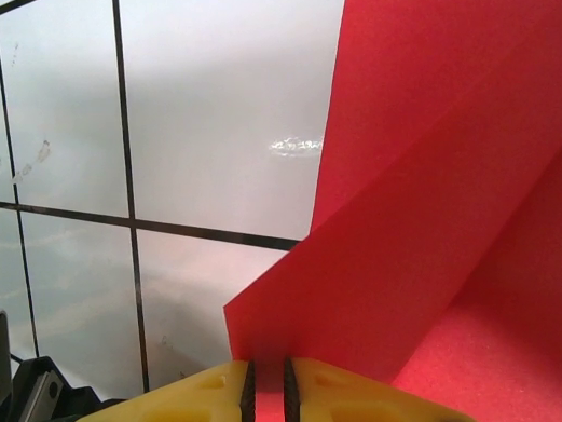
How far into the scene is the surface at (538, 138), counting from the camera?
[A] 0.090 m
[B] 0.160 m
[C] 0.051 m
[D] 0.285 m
[A]
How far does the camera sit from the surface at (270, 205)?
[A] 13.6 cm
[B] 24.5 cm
[A]
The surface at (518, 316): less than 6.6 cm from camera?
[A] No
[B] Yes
[A]
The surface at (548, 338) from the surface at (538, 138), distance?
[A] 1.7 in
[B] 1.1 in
[A]
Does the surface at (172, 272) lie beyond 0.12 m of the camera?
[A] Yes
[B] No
[A]
